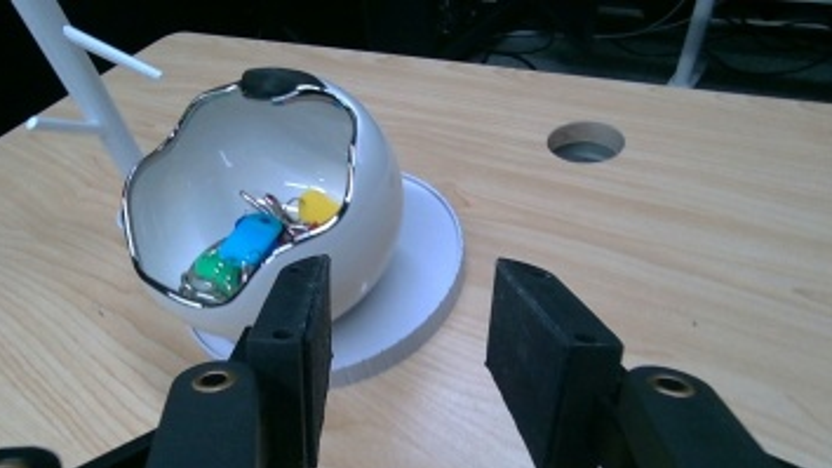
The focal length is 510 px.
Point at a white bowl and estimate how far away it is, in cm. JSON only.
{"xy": [276, 135], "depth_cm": 28.6}
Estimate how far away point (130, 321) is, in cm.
31.4
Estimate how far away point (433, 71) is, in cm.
45.3
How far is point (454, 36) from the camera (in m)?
1.650
